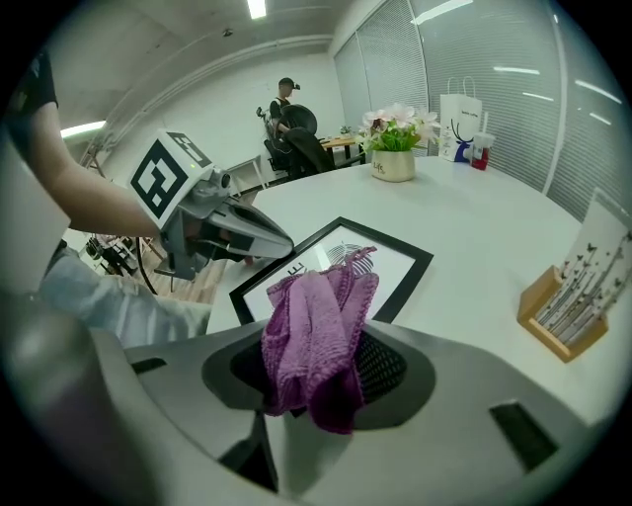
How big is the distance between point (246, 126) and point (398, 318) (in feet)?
12.715

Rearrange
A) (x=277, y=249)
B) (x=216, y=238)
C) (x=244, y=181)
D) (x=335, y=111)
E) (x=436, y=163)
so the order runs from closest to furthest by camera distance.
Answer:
(x=216, y=238), (x=277, y=249), (x=436, y=163), (x=335, y=111), (x=244, y=181)

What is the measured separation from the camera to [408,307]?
128mm

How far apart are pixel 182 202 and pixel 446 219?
1.163ft

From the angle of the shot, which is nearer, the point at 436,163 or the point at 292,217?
the point at 292,217

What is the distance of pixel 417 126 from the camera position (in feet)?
0.762

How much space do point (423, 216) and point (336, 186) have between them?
9.81 inches

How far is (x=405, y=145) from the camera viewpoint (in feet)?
0.969

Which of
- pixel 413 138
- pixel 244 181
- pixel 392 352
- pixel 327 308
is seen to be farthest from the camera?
pixel 244 181

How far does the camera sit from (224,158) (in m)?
2.765

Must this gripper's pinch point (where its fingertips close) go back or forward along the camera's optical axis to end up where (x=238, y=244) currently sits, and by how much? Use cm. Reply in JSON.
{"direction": "forward", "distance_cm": 4.5}

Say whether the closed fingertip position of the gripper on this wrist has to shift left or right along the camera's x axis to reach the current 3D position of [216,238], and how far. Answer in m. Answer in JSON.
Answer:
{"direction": "left", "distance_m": 0.102}

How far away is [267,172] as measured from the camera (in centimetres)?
313.5

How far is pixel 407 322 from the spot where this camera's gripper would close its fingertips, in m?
0.091

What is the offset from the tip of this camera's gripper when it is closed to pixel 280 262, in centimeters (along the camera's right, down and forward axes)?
(-4.4, -3.7, 9.5)

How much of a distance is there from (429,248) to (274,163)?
11.193 feet

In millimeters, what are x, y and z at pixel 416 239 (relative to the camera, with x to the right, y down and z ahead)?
(139, -15, 190)

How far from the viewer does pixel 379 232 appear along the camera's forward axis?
203 mm

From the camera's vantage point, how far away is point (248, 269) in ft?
0.697

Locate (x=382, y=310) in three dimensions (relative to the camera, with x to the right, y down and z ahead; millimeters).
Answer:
(60, 56, 127)

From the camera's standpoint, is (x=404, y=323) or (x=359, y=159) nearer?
(x=404, y=323)

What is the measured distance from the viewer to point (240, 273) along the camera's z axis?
21.1 centimetres

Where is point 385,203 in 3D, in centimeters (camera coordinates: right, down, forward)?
(13.6, -9.6, 28.0)

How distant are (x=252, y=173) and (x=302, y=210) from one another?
3571mm

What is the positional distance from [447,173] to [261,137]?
354.9 centimetres

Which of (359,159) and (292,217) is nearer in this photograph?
(292,217)

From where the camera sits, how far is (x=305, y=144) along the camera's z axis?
543 millimetres
